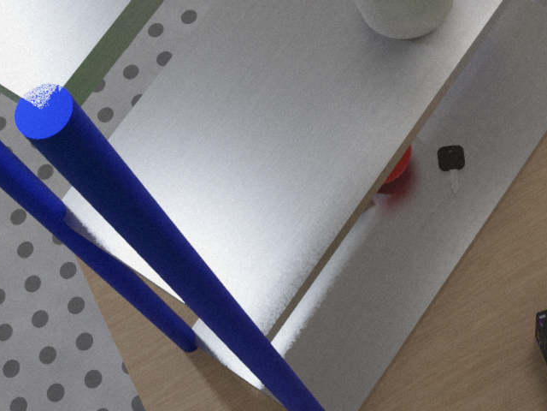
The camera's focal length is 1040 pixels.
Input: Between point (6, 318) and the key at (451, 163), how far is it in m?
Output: 0.468 meters.
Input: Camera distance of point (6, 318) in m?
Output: 1.048 meters.
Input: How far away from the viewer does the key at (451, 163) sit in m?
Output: 0.990 meters.
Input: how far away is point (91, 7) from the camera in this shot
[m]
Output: 0.359 meters.
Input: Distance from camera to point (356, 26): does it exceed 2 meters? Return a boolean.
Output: False
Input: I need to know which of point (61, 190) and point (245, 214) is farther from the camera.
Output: Point (61, 190).
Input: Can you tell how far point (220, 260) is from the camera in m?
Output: 0.659 meters.
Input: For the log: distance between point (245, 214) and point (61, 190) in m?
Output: 0.472 meters.
